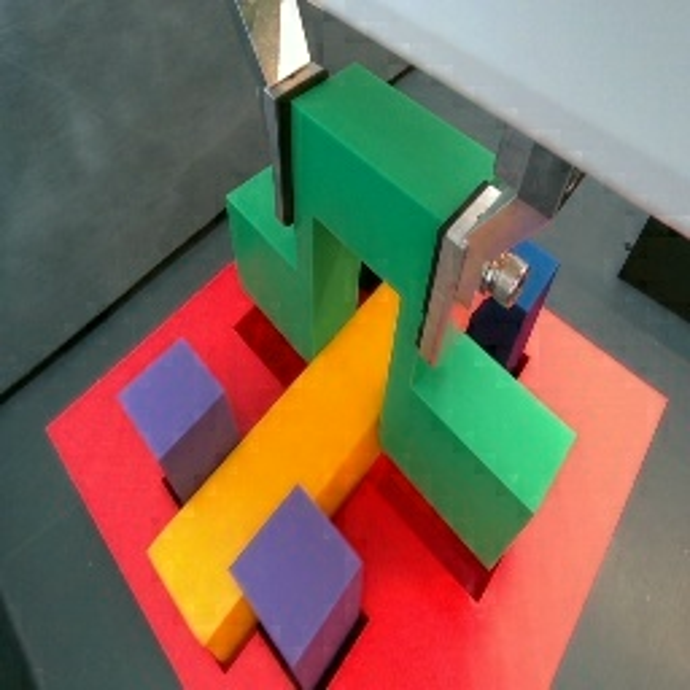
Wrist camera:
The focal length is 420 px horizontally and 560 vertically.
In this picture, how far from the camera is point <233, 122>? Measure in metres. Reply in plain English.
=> Looking through the camera, point <233, 122> is about 0.368 m away.
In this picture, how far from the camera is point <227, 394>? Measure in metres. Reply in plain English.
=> Looking through the camera, point <227, 394> is about 0.224 m away.
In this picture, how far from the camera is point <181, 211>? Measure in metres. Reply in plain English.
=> Looking through the camera, point <181, 211> is about 0.347 m away.
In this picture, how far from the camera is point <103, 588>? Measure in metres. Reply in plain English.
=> Looking through the camera, point <103, 588> is about 0.231 m away.
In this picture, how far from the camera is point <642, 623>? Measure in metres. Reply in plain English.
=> Looking through the camera, point <642, 623> is about 0.216 m away.
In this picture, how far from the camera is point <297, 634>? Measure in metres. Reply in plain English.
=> Looking through the camera, point <297, 634> is about 0.120 m away.
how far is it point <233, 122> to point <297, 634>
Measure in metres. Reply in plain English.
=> Measured in 3D, the distance from point <233, 122> to point <297, 634> is 0.335 m.
